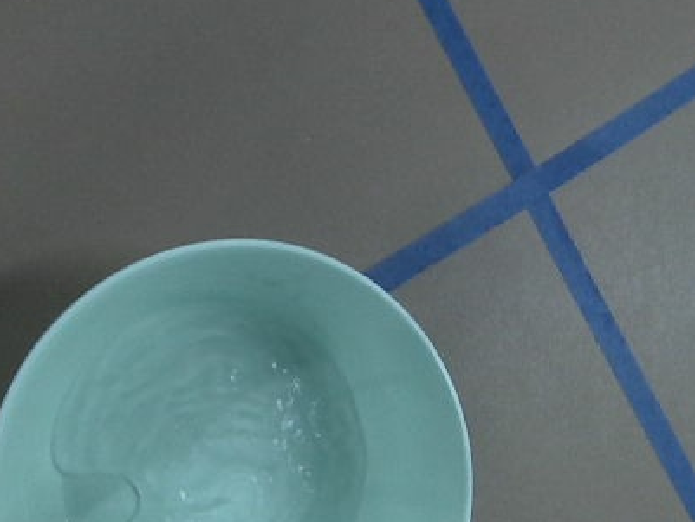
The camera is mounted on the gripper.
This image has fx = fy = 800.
How far away from the viewer does the spot at pixel (208, 420) sit?
Answer:
From the lens, the spot at pixel (208, 420) is about 22.5 centimetres away.
From the camera's point of view, is the spot at pixel (590, 182) or the spot at pixel (220, 125) farther away?
Answer:
In this photo, of the spot at pixel (220, 125) and the spot at pixel (590, 182), the more distant one is the spot at pixel (590, 182).
What's the distance from my viewpoint to the spot at pixel (418, 217)?
Answer:
Looking through the camera, the spot at pixel (418, 217) is about 26.2 centimetres away.
The spot at pixel (172, 198) is how far from the camera?
Answer:
In camera coordinates, the spot at pixel (172, 198) has a depth of 23.5 centimetres.
